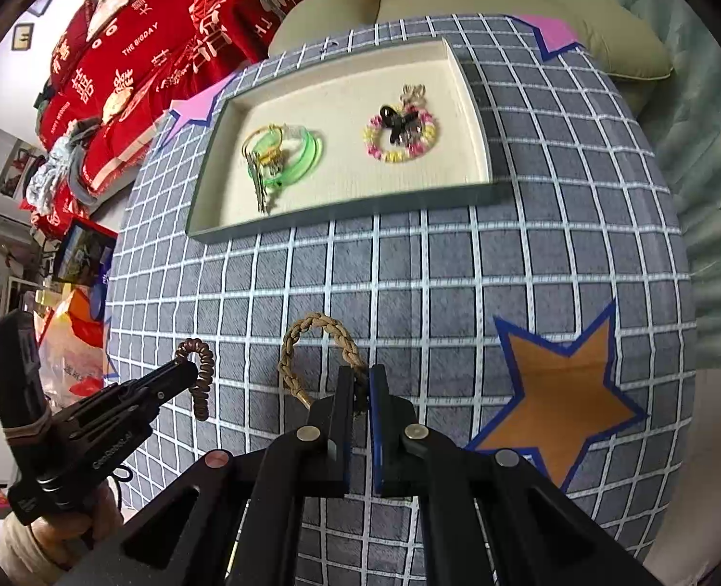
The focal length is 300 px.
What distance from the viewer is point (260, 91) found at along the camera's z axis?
298mm

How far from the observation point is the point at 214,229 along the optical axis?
251mm

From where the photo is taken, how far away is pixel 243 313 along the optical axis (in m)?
0.258

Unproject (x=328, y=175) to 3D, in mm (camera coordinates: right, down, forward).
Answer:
(-29, -107, 256)

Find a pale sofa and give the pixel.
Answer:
(606,35)

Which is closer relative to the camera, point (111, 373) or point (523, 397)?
point (523, 397)

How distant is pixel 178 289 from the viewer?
0.976 feet

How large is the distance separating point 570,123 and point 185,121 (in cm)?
56.7

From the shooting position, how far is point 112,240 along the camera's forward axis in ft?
1.841

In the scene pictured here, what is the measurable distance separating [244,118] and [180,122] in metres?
0.207

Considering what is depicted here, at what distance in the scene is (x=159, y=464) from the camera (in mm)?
267

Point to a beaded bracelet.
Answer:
(399,141)

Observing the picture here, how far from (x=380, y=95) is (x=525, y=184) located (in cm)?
17.5

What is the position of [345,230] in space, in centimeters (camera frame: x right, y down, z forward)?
(-1.3, -5.2, 24.1)

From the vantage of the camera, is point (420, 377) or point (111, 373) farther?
point (111, 373)

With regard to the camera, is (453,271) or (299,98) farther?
(299,98)

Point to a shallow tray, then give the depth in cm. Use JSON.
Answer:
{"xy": [467, 93], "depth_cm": 20.4}

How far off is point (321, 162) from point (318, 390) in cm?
20.4

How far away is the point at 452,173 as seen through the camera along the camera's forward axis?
0.220m

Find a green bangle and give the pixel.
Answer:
(313, 155)

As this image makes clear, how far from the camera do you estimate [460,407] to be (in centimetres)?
18.7
